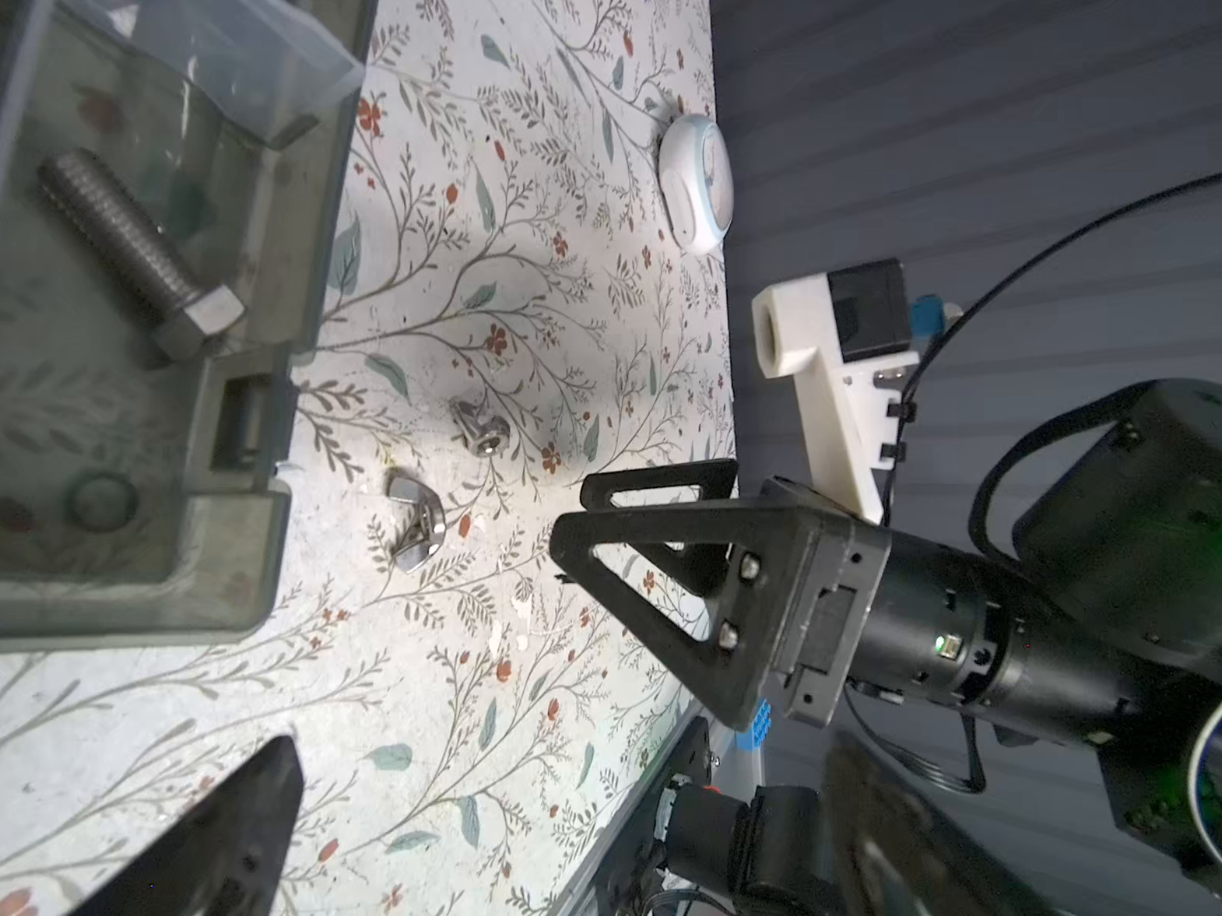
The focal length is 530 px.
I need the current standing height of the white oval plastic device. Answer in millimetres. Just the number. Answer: 39
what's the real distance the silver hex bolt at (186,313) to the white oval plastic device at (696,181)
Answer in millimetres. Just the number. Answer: 411
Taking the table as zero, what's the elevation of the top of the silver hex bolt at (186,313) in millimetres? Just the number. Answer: 27
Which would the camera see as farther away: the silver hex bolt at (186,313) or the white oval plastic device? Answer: white oval plastic device
